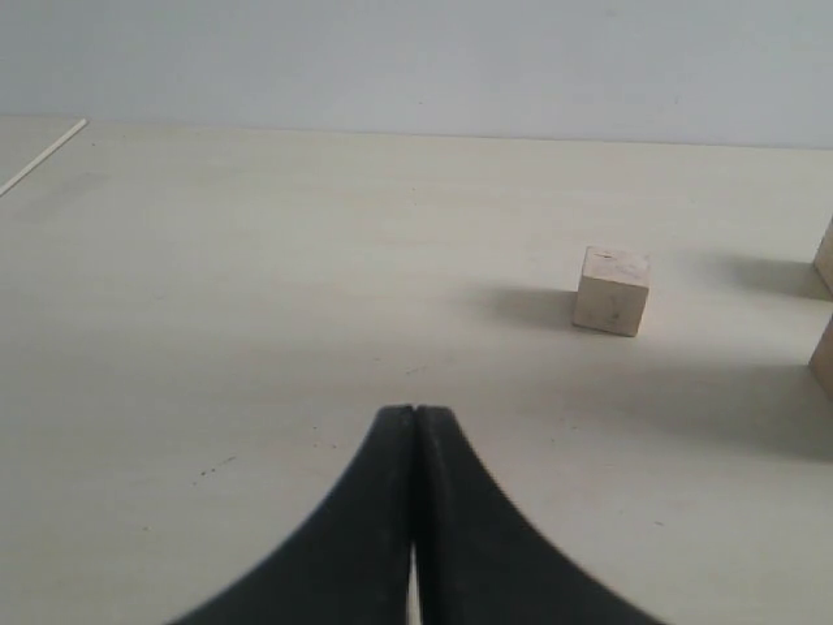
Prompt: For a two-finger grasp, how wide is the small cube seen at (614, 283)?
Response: 4.0 centimeters

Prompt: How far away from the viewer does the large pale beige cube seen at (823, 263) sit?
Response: 47.1 centimeters

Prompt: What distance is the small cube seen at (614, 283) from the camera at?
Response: 39.2 centimeters

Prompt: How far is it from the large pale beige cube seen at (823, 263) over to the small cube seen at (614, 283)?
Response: 19.3 centimeters

